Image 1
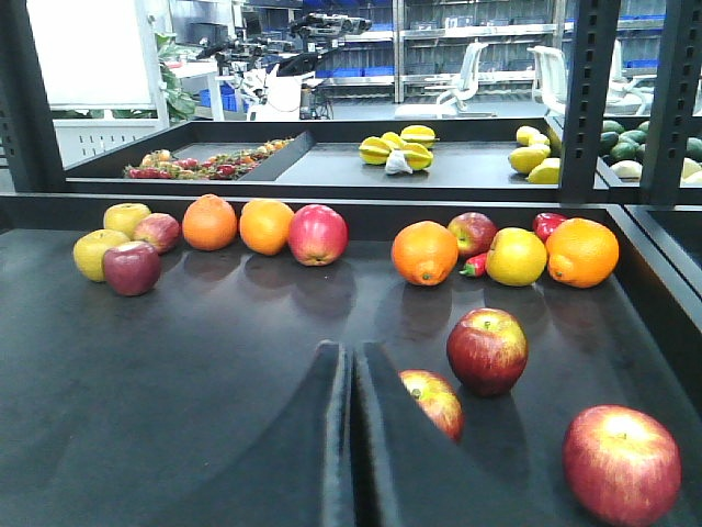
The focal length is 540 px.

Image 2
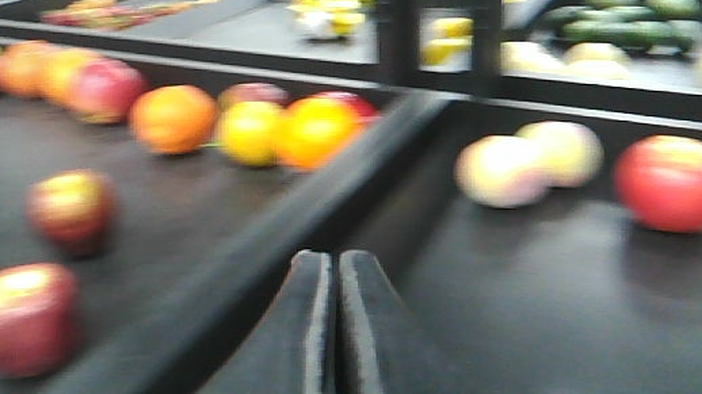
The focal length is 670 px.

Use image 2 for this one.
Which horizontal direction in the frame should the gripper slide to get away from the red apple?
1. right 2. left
1
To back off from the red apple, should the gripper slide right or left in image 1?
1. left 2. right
1
